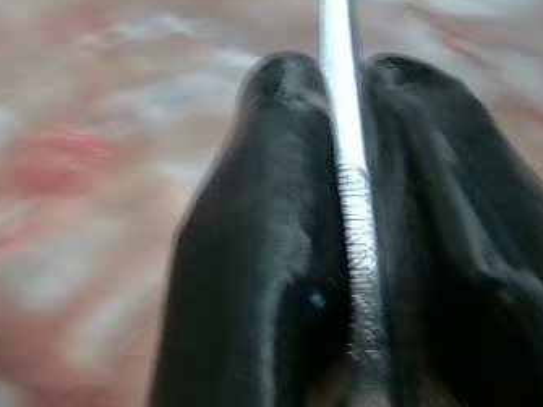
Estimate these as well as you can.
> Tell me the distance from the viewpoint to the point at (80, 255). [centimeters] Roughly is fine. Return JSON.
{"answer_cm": 20}
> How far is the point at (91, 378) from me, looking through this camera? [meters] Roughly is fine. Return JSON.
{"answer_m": 0.17}
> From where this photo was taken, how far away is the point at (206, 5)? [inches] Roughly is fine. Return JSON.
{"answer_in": 13}
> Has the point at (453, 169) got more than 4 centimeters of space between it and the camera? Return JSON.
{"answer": true}
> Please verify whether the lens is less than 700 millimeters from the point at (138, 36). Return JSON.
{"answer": true}
